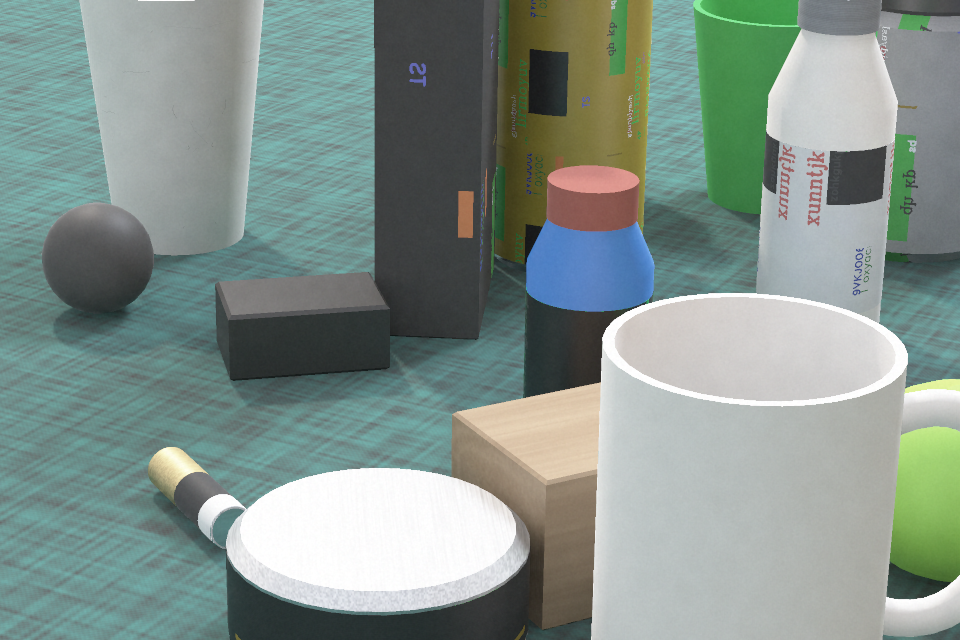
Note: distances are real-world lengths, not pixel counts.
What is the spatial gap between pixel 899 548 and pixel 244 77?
1.249 feet

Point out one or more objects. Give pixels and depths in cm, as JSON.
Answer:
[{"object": "battery", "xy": [195, 493], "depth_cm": 70.1}, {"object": "block", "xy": [302, 326], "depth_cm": 81.5}]

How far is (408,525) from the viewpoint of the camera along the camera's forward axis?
24.90 inches

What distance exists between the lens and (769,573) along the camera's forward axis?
0.558 metres

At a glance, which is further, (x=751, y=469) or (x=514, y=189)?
(x=514, y=189)

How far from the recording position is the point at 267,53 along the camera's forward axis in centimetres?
125.6

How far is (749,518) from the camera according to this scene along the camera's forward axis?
0.552 metres

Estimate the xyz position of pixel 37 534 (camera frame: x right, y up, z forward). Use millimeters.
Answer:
(-137, -66, 701)

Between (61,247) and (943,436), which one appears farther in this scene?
(61,247)

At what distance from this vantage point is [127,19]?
2.948 ft

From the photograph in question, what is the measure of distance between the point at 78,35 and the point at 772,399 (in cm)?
75.8

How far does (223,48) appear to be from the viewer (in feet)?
2.987

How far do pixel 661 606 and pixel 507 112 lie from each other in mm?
374

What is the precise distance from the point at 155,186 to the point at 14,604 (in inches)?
11.95

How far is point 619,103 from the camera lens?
902mm

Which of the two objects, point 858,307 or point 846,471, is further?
point 858,307

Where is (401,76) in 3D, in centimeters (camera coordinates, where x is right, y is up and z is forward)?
(-2.9, 8.9, 82.4)

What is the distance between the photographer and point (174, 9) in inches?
35.21
